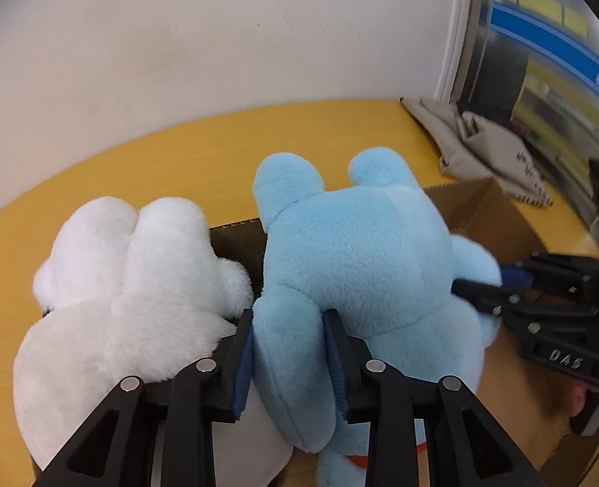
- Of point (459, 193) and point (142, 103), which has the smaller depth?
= point (459, 193)
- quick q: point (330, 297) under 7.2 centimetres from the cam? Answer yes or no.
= no
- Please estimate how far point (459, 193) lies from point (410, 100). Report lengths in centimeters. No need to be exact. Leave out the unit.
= 48
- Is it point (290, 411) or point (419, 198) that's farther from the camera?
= point (419, 198)
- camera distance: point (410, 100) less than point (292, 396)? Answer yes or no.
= no
